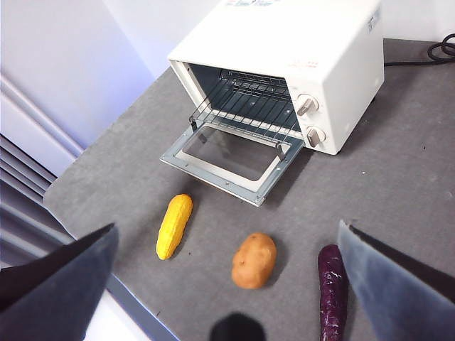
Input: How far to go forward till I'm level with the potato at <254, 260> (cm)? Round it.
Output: 29 centimetres
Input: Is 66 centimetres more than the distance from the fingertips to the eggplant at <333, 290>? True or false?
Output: true
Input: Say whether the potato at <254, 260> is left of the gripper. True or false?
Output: false
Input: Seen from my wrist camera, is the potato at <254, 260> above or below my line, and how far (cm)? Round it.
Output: down by 24 centimetres
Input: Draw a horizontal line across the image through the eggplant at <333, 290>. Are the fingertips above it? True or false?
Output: true
